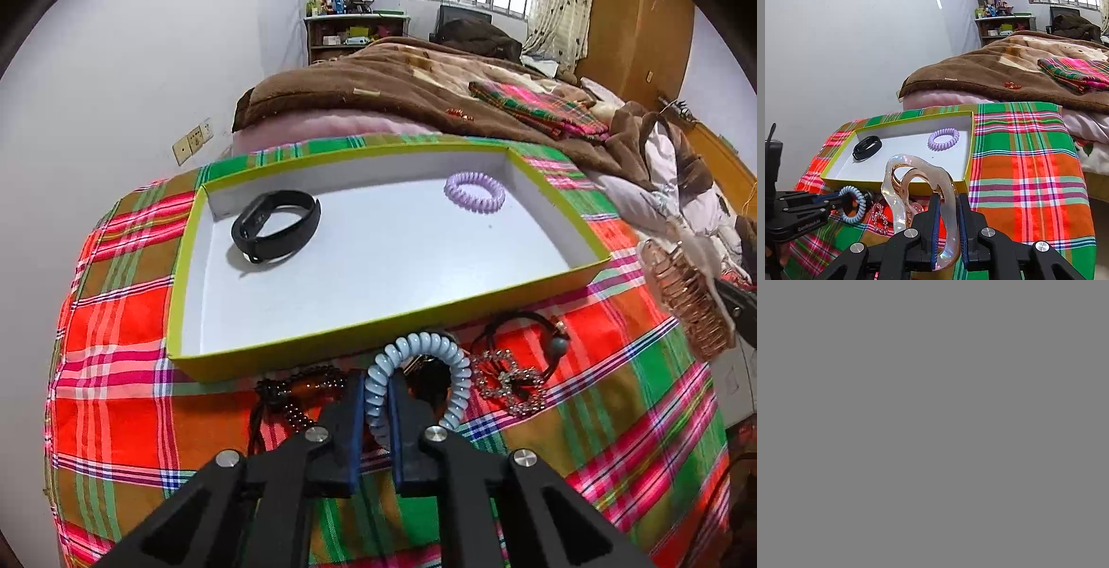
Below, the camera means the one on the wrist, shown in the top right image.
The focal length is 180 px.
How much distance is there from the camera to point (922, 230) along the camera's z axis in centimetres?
7.7

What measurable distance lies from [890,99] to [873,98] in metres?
0.149

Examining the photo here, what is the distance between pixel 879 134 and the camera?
37.5 cm

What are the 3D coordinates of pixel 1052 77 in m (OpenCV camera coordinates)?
(0.408, -0.237, 0.504)

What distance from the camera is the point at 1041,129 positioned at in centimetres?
25.7

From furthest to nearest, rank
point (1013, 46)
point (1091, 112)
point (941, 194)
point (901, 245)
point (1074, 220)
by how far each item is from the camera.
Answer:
1. point (1013, 46)
2. point (1091, 112)
3. point (1074, 220)
4. point (941, 194)
5. point (901, 245)

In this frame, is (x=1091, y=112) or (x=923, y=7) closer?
(x=1091, y=112)

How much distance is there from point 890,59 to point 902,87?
694mm

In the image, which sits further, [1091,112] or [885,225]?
[1091,112]

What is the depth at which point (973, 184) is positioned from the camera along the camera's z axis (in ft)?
0.716

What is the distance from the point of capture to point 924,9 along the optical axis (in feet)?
4.066

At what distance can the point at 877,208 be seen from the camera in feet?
0.726

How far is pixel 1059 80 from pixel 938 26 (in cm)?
136.3

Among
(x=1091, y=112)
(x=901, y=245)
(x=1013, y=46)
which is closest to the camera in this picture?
(x=901, y=245)

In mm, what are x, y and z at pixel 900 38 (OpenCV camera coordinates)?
(-289, -780, 1163)

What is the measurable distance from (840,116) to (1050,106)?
106.7 centimetres

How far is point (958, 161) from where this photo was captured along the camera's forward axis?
10.10 inches

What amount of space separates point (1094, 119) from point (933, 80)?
0.476 metres

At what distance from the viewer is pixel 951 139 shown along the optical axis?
0.304 meters

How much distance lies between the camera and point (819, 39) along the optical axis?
2.343ft

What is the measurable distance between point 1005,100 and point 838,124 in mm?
953

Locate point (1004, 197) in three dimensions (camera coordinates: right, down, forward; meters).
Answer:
(0.079, 0.067, 0.188)

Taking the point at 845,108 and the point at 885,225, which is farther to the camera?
the point at 845,108
